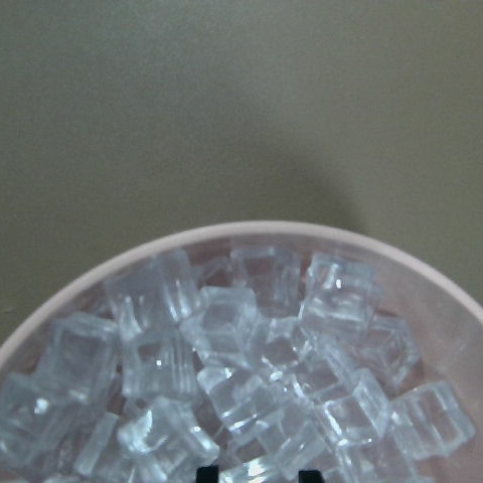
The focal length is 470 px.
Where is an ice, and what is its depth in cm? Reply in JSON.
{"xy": [434, 427], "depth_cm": 18.6}
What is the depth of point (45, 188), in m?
0.223
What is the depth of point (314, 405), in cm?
18.4
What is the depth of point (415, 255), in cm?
24.5
